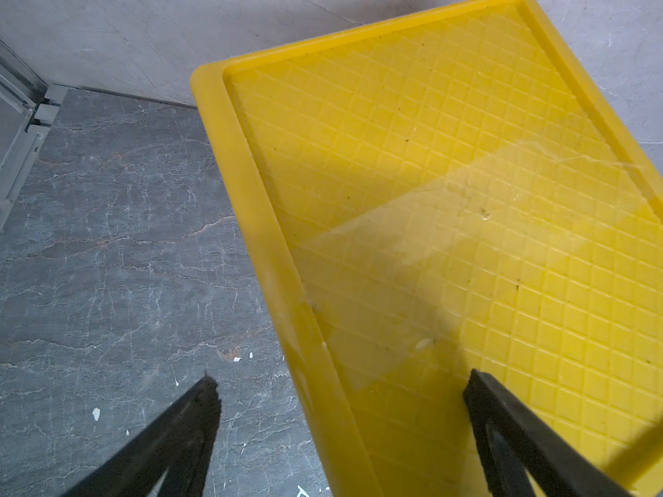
Operator: How big is the sideways gap from the hand to the yellow case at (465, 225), and which way? (in centimeters)
Robot: right: 4.9 centimeters
Operator: Seen from my wrist camera, is the yellow case above or below my line, and how far? (in centimeters)
Robot: up: 4.1 centimeters
Operator: The yellow case: still ahead of the fingertips after they advance 2 centimeters in the direction they face? Reply YES or NO.
Robot: YES
